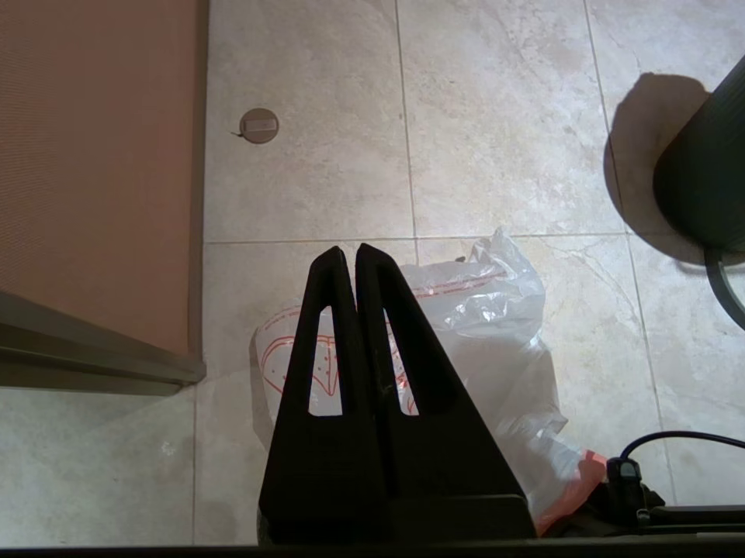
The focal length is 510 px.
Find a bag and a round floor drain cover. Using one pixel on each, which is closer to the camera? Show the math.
Bag: at (479, 295), depth ≈ 57.4 cm
Round floor drain cover: at (259, 122), depth ≈ 74.7 cm
Comparison: 57.4 < 74.7
Answer: bag
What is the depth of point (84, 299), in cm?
33.1
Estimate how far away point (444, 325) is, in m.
0.576
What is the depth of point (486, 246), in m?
0.597
